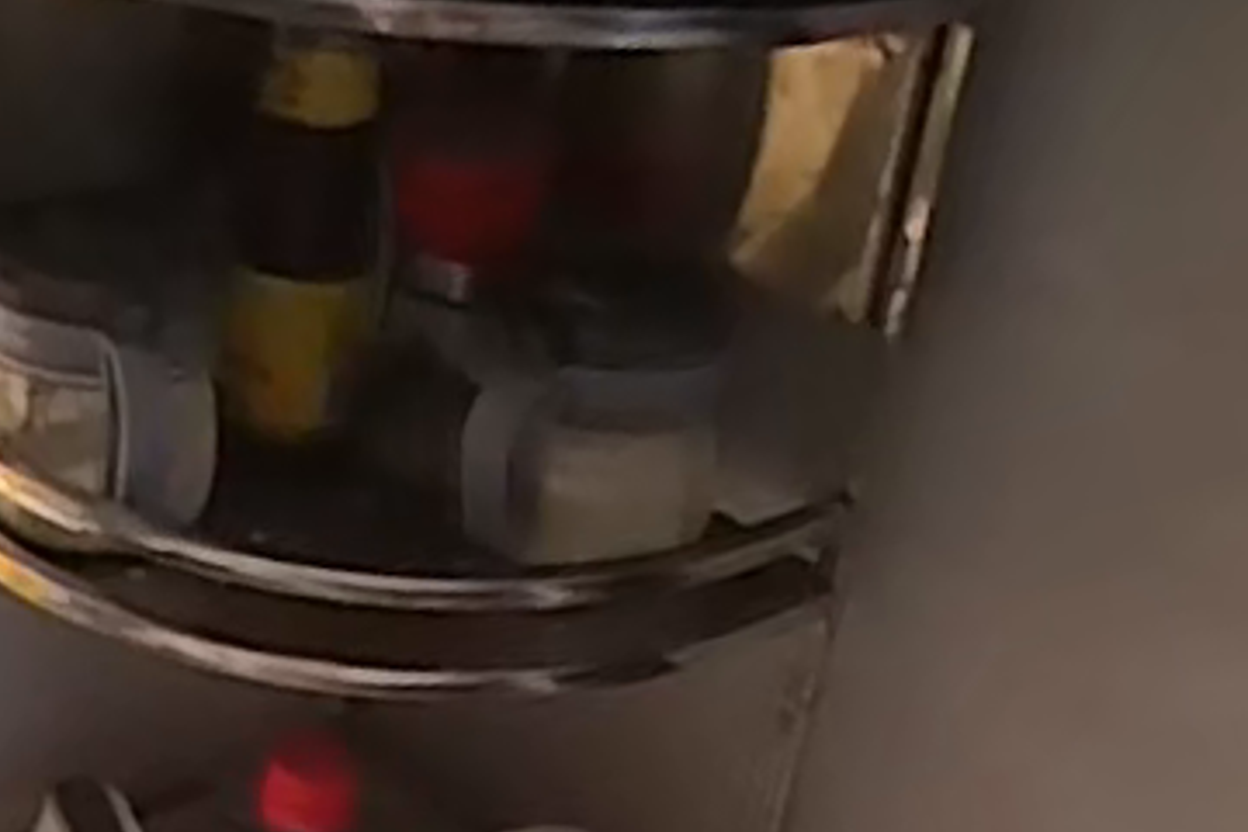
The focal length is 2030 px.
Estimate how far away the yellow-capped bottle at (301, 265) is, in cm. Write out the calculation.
Edges: (335, 39), (286, 445)
Actual size ≈ 14.5 cm
Apparent size = √((335 − 286)² + (445 − 39)²) = 409 px
Distance = focal length × actual size ÷ apparent size = 2030 × 14.5 ÷ 409 = 72.0 cm
